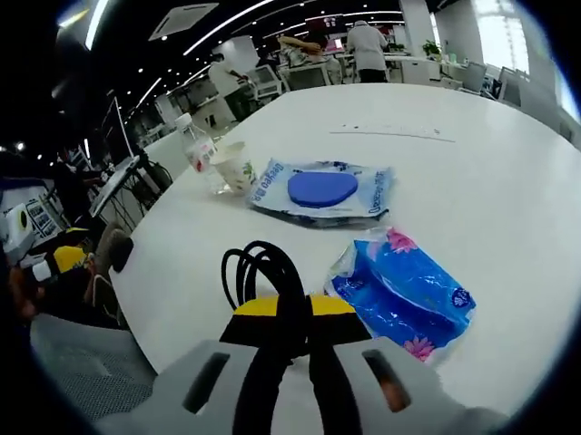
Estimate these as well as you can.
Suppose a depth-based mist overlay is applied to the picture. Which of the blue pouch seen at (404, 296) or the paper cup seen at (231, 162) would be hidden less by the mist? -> the blue pouch
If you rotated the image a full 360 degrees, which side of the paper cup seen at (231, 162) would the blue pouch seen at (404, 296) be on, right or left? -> right
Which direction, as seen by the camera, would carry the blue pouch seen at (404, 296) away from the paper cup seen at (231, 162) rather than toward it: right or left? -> right
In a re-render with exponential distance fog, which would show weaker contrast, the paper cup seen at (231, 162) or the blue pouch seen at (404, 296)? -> the paper cup
